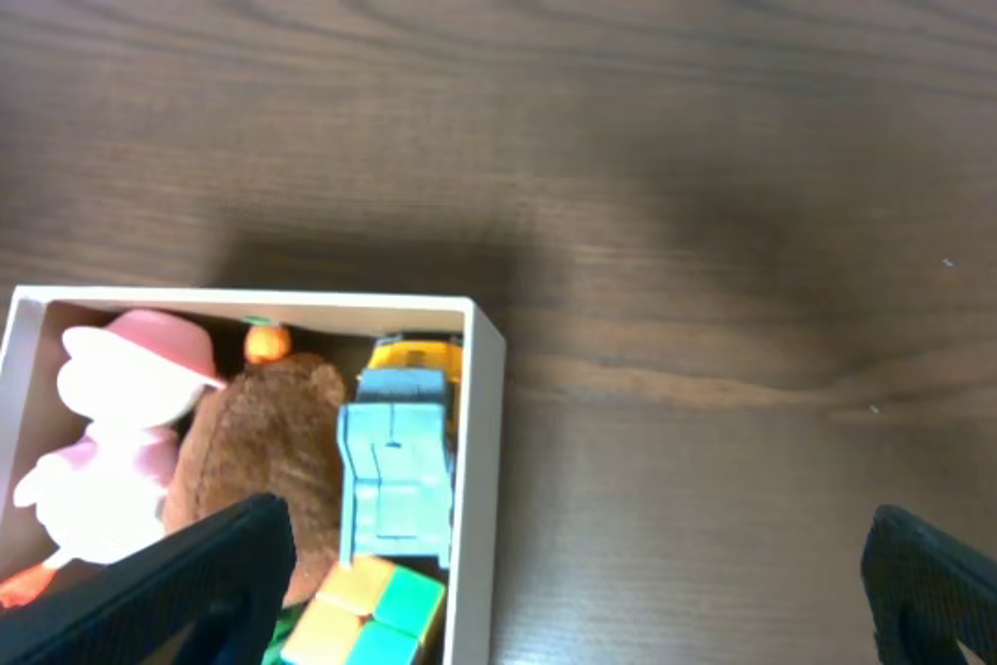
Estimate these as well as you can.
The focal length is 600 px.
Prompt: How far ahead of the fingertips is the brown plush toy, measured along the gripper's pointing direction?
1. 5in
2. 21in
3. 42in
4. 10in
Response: 1. 5in

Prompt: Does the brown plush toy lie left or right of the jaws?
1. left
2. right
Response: 1. left

